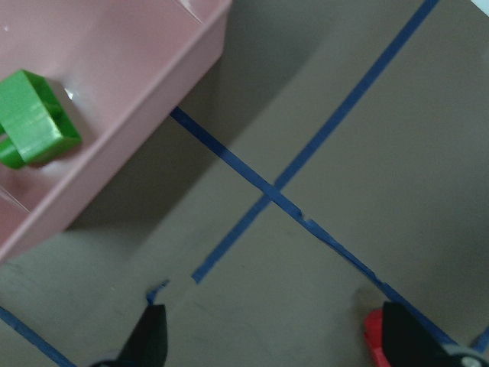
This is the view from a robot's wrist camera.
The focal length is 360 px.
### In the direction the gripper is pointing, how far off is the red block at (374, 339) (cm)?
12.5 cm.

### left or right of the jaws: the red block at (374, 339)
Right.

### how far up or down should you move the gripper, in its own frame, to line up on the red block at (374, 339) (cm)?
Down 8.6 cm.

